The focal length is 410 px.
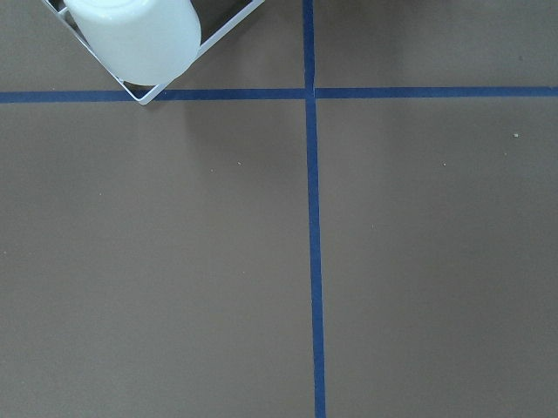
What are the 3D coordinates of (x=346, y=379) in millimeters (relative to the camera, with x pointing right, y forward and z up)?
(65, 392, -162)

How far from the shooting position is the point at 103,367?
38.0cm

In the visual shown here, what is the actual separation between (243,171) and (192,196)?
0.178ft

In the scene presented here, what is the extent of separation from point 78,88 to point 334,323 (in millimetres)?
329

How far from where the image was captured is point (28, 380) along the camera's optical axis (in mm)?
377

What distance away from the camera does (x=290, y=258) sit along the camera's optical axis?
15.30 inches

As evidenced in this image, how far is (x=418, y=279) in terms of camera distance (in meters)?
0.395

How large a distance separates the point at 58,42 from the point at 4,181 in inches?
5.50

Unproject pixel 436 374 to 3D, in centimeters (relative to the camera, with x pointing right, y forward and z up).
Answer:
(15.3, 39.6, -15.9)

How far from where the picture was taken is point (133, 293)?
1.251 feet

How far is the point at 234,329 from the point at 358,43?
0.300m

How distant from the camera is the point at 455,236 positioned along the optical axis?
1.302ft

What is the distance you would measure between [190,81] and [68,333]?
26.4 centimetres

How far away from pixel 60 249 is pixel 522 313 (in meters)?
0.450

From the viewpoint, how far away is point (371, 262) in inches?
15.46

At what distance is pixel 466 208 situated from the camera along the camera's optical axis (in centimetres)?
39.7

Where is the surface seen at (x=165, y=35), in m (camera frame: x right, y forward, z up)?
(-0.070, 0.249, 0.108)

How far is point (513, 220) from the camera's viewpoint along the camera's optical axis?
15.74 inches
